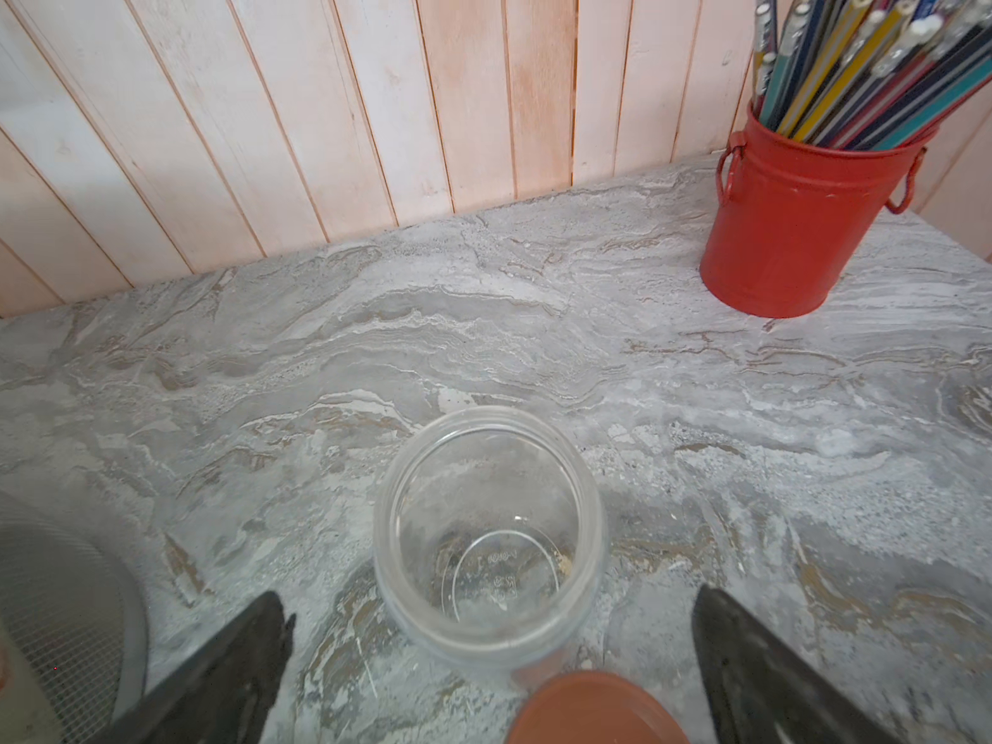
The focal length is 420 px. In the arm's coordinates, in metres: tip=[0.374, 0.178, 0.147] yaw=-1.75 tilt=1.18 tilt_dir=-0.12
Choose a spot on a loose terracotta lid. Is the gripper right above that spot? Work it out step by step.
Loose terracotta lid: at (597, 720)
Where the gripper would land: (518, 655)
Gap right in the picture ≈ 0.025 m
Gap up in the picture ≈ -0.011 m
Picture right, in the arm's axes = (cos(yaw), sin(yaw)) = (cos(-1.75), sin(-1.75)) = (-0.178, -0.984)
Picture up, in the arm's axes = (-sin(yaw), cos(yaw)) = (0.984, -0.178)
Move = gap right × picture right + gap up × picture up = 0.025 × (-0.178, -0.984) + (-0.011) × (0.984, -0.178) = (-0.015, -0.023) m
Goal = tip + move = (0.374, 0.178) + (-0.015, -0.023) = (0.359, 0.155) m
Distance to move = √((-0.015)² + (-0.023)²) = 0.027 m
Lined up (within 0.02 m)? 0.027 ≥ 0.02, so no
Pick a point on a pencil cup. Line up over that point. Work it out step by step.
Pencil cup: at (779, 222)
Where the gripper would land: (518, 655)
Gap right in the picture ≈ 0.171 m
Gap up in the picture ≈ 0.220 m
Picture right, in the arm's axes = (cos(yaw), sin(yaw)) = (cos(-1.75), sin(-1.75)) = (-0.178, -0.984)
Picture up, in the arm's axes = (-sin(yaw), cos(yaw)) = (0.984, -0.178)
Move = gap right × picture right + gap up × picture up = 0.171 × (-0.178, -0.984) + 0.220 × (0.984, -0.178) = (0.186, -0.207) m
Goal = tip + move = (0.374, 0.178) + (0.186, -0.207) = (0.560, -0.029) m
Distance to move = √(0.186² + (-0.207)²) = 0.278 m
Already lined up (within 0.02 m)? 0.278 ≥ 0.02, so no
